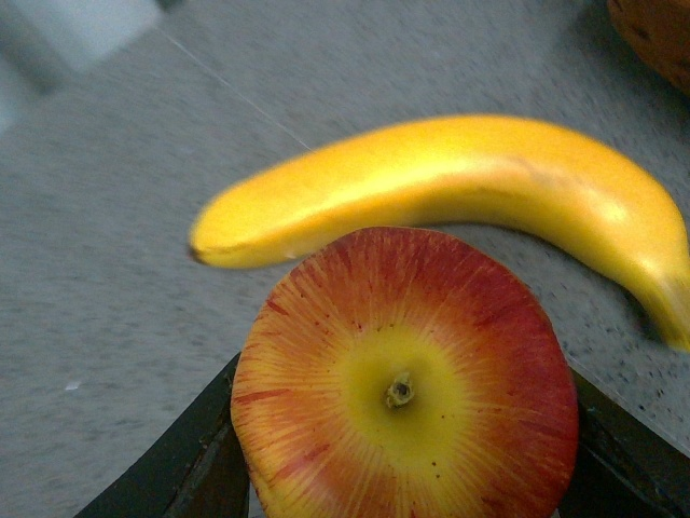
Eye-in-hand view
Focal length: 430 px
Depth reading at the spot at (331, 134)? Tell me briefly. 0.224 m from the camera.
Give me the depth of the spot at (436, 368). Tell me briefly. Looks like 0.069 m.
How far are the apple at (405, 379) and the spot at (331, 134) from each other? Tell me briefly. About 0.178 m, straight-line.
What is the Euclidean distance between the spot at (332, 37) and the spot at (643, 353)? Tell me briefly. 0.232 m or so.
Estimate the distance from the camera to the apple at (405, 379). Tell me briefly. The apple at (405, 379) sits about 0.069 m away.
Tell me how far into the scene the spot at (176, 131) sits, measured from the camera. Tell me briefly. 0.249 m from the camera.
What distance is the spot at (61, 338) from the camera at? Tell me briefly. 0.198 m from the camera.
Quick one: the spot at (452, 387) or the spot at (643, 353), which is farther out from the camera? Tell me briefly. The spot at (643, 353) is further.
